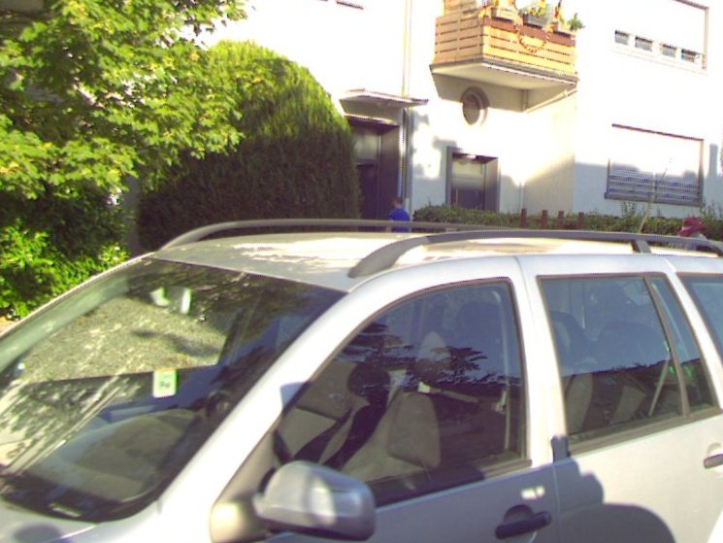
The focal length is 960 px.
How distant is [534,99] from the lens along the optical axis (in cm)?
1987

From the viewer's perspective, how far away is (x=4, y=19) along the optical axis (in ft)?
32.1

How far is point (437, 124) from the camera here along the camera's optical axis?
18516mm

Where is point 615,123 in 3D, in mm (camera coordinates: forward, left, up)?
(19915, -5324, 2973)

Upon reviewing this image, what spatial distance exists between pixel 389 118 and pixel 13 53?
10.7 m

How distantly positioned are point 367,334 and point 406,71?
15268 millimetres

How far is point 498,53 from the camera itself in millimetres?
17442

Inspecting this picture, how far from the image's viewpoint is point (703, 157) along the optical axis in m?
21.9

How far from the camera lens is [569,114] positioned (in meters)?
19.1

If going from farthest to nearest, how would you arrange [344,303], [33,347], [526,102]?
[526,102] > [33,347] > [344,303]

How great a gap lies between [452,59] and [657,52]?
5.34m

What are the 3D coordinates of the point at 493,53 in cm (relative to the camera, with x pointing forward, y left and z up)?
(1727, -240, 378)

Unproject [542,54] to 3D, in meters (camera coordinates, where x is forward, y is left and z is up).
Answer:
(18.28, -3.49, 4.00)

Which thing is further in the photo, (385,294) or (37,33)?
(37,33)

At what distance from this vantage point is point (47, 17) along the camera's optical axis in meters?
7.16

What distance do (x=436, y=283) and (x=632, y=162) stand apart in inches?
744

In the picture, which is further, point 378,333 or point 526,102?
point 526,102

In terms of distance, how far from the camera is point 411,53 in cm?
1801

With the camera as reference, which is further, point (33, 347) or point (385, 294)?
point (33, 347)

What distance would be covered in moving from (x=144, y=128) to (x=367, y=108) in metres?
9.87

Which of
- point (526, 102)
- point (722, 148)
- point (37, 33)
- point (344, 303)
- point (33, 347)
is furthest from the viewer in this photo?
point (722, 148)

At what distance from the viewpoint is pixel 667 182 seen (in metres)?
21.0

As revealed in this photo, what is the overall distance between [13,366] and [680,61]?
20.4 meters
